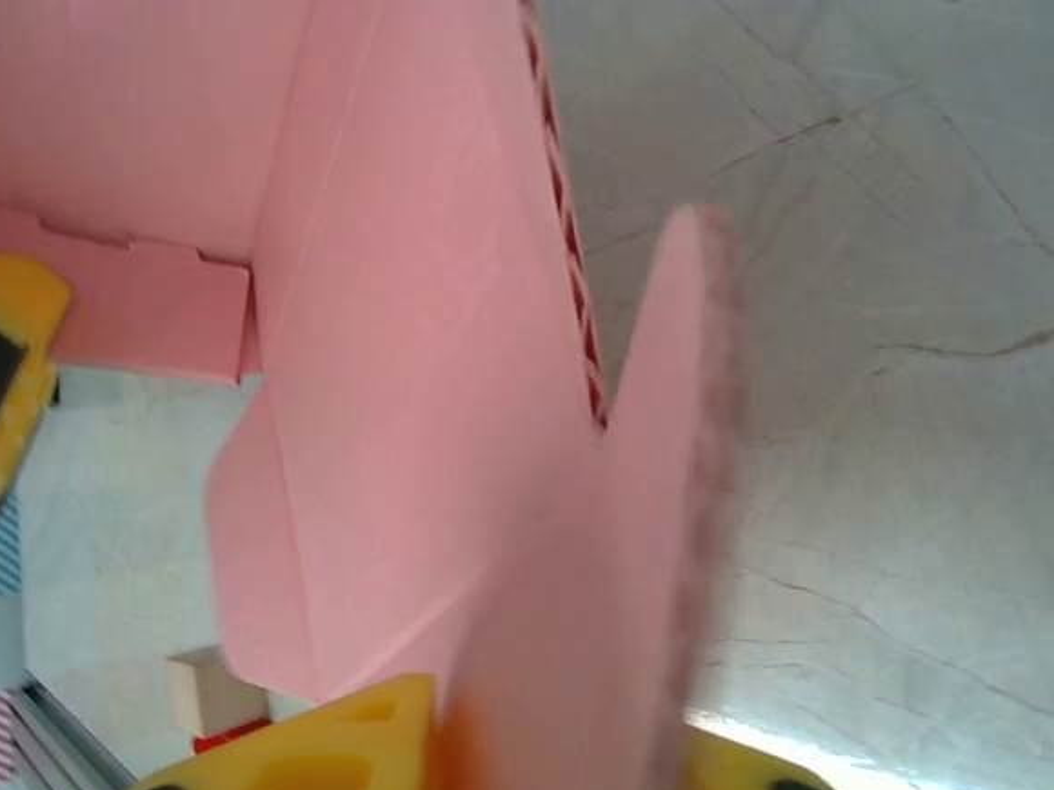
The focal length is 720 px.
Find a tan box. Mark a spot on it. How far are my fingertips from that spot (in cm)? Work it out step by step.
Where the fingertips would meet: pixel (475, 707), depth ≈ 9.3 cm
Tan box: pixel (215, 700), depth ≈ 28.8 cm
Ahead = object depth − fingertip depth = 28.8 − 9.3 = 19.5 cm
Right of the fingertips ≈ -10.2 cm
Down from the fingertips ≈ 7.1 cm
Distance = √(ahead² + right² + down²) = √(19.5² + (-10.2)² + 7.1²) = 23.1 cm
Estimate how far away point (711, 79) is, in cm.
15.2
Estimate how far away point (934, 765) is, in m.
0.128
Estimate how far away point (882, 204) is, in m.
0.130
